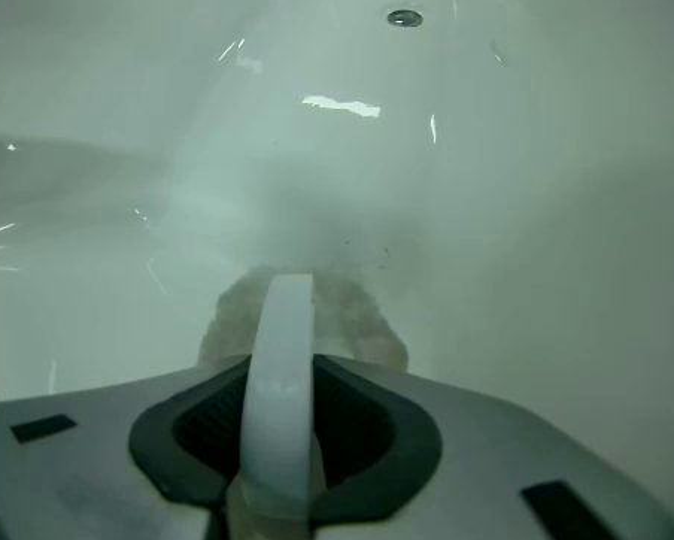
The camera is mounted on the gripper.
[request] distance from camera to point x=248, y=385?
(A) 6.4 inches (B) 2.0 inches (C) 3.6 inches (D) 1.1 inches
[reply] (C) 3.6 inches
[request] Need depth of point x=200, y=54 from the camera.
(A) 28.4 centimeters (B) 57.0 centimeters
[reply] (A) 28.4 centimeters
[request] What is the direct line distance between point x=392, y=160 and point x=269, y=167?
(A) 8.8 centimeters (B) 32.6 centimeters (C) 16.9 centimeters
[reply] (C) 16.9 centimeters
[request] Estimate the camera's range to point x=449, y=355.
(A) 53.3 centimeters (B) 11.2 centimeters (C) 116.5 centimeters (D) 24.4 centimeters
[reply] (D) 24.4 centimeters
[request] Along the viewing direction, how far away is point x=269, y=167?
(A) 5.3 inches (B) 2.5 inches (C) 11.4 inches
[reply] (C) 11.4 inches
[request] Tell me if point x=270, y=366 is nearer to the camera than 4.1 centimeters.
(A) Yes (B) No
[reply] (B) No
